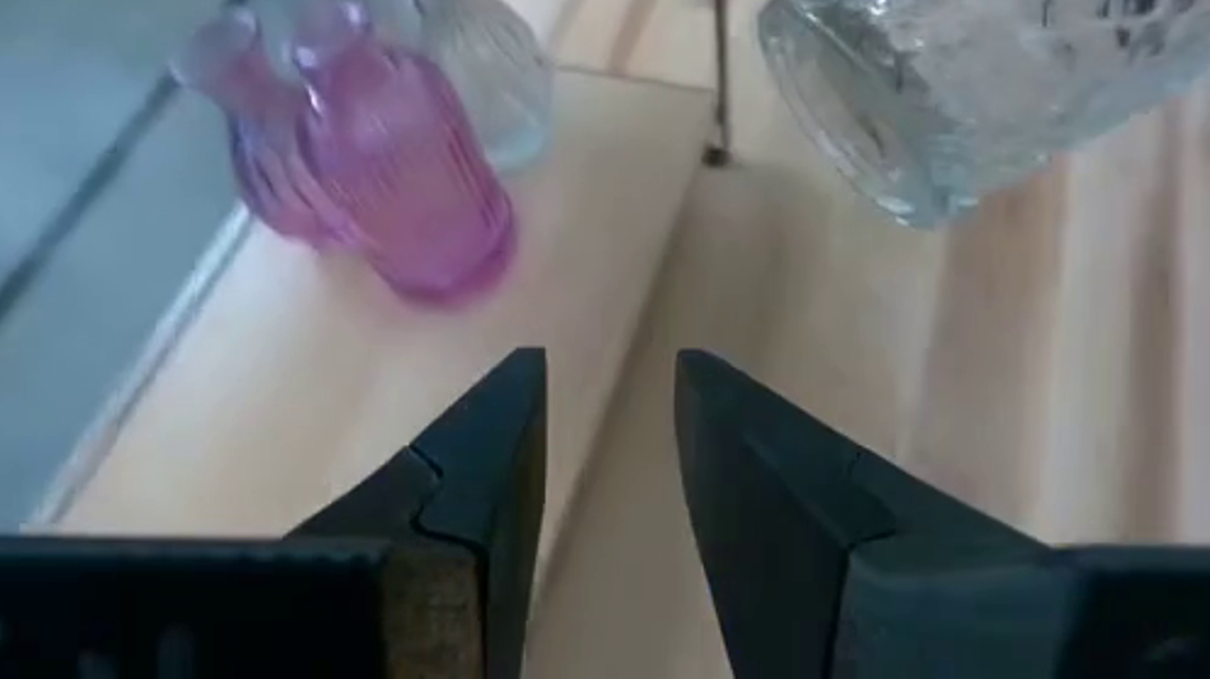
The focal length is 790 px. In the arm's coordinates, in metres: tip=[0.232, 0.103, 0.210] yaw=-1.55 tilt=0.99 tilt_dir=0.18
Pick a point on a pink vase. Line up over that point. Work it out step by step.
Pink vase: at (366, 171)
Spot straight below the gripper: (721, 646)
Gap right in the image ≈ -0.097 m
Gap up in the image ≈ 0.132 m
Image right, in the arm's axes = (cos(yaw), sin(yaw)) = (cos(-1.55), sin(-1.55)) = (0.021, -1.000)
Image up, in the arm's axes = (-sin(yaw), cos(yaw)) = (1.000, 0.021)
Move = gap right × image right + gap up × image up = -0.097 × (0.021, -1.000) + 0.132 × (1.000, 0.021) = (0.130, 0.100) m
Goal = tip + move = (0.232, 0.103) + (0.130, 0.100) = (0.362, 0.203) m
Distance to move = √(0.130² + 0.100²) = 0.164 m
Lined up already (within 0.02 m)? 0.164 ≥ 0.02, so no
